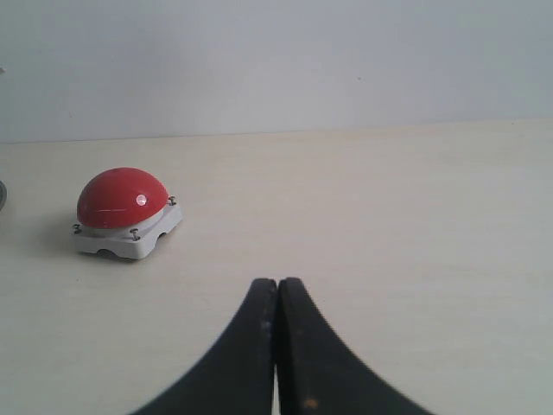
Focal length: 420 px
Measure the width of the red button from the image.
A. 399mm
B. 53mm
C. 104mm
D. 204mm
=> C.
